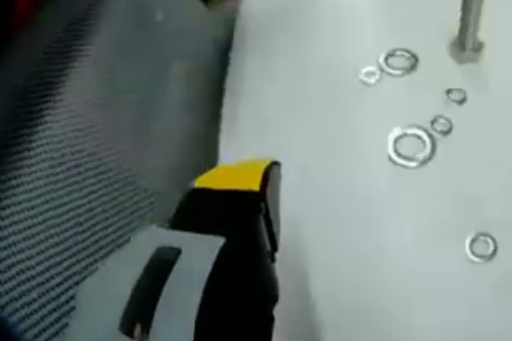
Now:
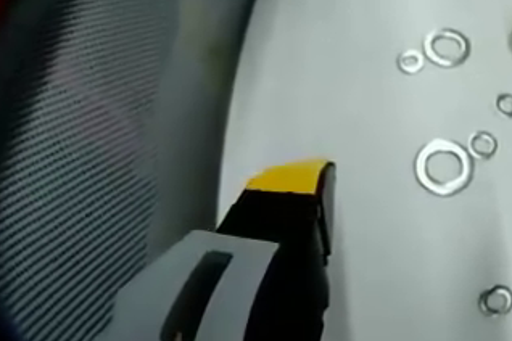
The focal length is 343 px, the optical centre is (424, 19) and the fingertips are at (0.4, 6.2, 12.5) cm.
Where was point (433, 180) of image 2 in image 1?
[402, 156]
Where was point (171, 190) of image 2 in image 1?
[162, 194]
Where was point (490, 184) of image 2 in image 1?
[449, 159]
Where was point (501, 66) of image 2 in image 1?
[445, 70]
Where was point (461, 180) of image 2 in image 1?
[426, 153]
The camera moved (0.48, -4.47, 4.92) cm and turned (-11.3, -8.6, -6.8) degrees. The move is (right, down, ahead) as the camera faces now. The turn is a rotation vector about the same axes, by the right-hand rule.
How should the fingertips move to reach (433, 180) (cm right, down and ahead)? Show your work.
In image 1: (402, 156)
Lens distortion: large, but it mostly cancels out here
With the camera's turn undone = (402, 156) rotated by (11.3, 8.6, 6.8) degrees = (442, 82)
Disparity in y = 82 - 180 = -98 px
Pixels from centre = 82 - 19 = 63 px
Depth = (focal length × move down - pixels from centre × move ahead) / disparity = (343 × (-4.47) - 63 × 4.92) / (-98) = (-1533.21 - 309.96) / (-98) = -1843.17 / (-98) = 18.8 cm
Right of the camera ≈ 0.5 cm
Down from the camera ≈ 9.6 cm
From the fingertips = (right, down, depth) - fingertips = (0.5, 9.6, 18.8) - (0.4, 6.2, 12.5) = (0.1, 3.4, 6.3) cm
Is that point where the fingertips would close? no
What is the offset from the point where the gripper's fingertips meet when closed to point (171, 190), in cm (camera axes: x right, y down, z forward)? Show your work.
In image 1: (162, 194)
Lens distortion: too large to triangulate
Depth ≈ 14.5 cm
Right of the camera ≈ -15.4 cm
Down from the camera ≈ 10.4 cm
From the fingertips = (right, down, depth) - fingertips = (-15.4, 10.4, 14.5) - (0.4, 6.2, 12.5) = (-15.8, 4.2, 2.0) cm
Is that point where the fingertips would close? no
